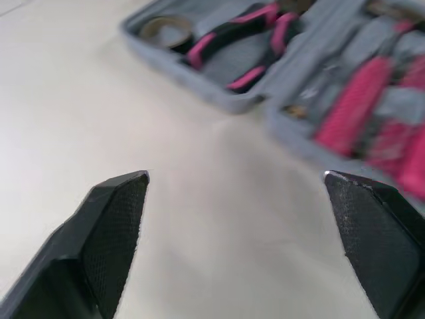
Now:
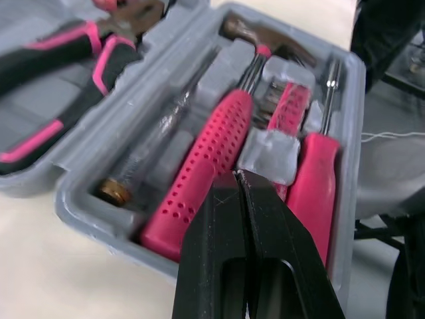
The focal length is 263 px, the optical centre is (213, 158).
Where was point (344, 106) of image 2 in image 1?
out of view
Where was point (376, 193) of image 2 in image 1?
out of view
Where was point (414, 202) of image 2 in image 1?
out of view
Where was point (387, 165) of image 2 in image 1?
out of view
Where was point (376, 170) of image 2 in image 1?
out of view
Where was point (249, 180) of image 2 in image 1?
on the gripper
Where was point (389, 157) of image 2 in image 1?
out of view
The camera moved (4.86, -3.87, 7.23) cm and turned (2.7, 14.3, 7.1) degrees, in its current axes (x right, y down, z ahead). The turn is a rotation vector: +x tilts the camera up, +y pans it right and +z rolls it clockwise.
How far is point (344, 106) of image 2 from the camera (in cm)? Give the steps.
Same point in image 1: out of view, so can't triangulate
Depth ≈ 17.4 cm
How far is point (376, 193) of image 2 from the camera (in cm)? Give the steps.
Same point in image 1: out of view, so can't triangulate
Depth ≈ 26.8 cm
